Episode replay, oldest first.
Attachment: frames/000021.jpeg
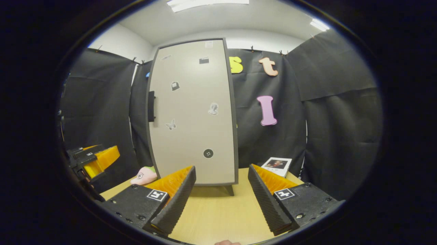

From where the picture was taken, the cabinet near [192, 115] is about 14 inches away.
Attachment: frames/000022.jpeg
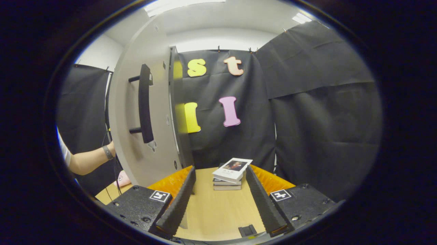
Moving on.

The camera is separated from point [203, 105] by 32 inches.
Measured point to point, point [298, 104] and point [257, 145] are 19 inches apart.
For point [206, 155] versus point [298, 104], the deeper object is point [206, 155].
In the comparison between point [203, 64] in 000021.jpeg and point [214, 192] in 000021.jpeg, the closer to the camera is point [203, 64] in 000021.jpeg.
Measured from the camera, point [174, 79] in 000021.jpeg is 14 inches away.
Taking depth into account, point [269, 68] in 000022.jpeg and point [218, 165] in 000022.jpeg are 40 inches apart.
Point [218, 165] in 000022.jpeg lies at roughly 33 inches from the camera.
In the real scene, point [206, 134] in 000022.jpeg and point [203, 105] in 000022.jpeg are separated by 10 inches, point to point.
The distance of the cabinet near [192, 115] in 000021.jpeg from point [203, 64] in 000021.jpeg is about 9 inches.
